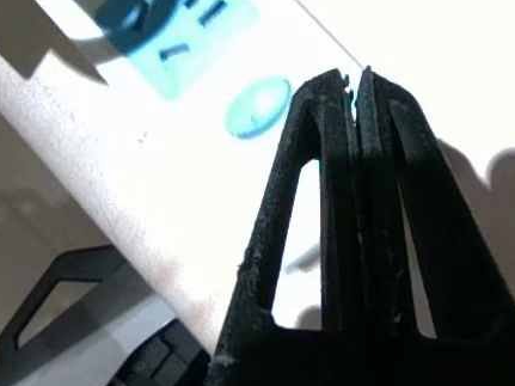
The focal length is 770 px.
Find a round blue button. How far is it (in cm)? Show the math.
Location: (261, 102)
Opposite edges: (232, 134), (287, 79)
Apparent span = √((287 - 232)² + (134 - 79)²) = 78 px
True span ≈ 1.9 cm
Depth = focal length × true span / apparent span = 770 × 1.9 / 78 = 18.8 cm
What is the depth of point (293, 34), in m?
0.19
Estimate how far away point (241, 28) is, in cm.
19.4
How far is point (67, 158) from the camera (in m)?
0.24
